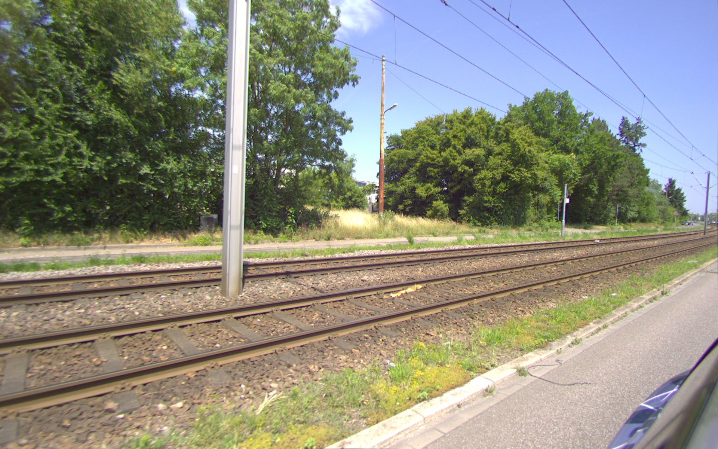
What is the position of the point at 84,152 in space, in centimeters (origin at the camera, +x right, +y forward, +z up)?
(-891, 1227, 216)

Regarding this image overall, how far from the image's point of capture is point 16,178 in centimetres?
1118

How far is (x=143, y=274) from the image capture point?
765 centimetres

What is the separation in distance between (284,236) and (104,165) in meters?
7.96

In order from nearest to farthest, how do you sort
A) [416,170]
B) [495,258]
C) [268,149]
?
[495,258]
[268,149]
[416,170]

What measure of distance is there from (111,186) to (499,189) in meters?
30.1

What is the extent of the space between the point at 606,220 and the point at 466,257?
54961 millimetres

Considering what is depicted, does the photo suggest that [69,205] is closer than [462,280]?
No

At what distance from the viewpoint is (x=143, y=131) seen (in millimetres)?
14057

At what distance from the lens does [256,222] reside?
60.0 feet

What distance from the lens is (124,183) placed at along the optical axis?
13.9 m

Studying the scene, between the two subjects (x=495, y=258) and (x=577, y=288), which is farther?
(x=495, y=258)

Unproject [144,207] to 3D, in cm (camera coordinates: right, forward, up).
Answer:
(-891, 1578, 50)

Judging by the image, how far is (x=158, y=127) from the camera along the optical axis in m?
14.0

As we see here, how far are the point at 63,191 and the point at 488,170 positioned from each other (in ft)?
95.7

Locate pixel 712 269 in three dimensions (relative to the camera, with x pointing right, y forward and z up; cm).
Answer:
(1161, 1201, -155)

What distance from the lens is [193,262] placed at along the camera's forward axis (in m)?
9.29

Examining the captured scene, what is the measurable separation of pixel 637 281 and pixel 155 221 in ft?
53.2

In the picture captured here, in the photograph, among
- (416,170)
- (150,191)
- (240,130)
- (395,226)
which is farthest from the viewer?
(416,170)

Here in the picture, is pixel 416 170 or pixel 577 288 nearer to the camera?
pixel 577 288

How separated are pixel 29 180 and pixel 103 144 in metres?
2.38

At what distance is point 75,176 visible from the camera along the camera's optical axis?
12733 mm

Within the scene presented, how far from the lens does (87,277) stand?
23.1ft
